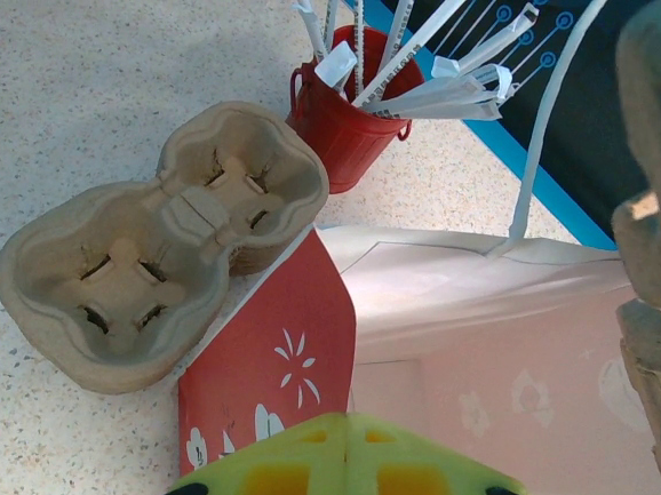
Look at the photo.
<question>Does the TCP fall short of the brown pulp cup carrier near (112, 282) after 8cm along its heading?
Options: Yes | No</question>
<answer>Yes</answer>
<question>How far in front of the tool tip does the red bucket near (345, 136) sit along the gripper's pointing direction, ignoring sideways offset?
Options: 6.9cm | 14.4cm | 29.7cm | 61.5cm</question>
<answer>29.7cm</answer>
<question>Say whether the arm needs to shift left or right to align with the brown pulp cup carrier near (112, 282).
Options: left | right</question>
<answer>left</answer>
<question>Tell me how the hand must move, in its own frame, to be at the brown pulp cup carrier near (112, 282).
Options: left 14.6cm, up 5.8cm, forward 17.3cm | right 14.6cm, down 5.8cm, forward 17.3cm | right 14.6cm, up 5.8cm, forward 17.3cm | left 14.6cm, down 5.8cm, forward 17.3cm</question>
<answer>left 14.6cm, down 5.8cm, forward 17.3cm</answer>
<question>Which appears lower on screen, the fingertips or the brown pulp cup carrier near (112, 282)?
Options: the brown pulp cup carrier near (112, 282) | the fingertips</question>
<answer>the fingertips</answer>
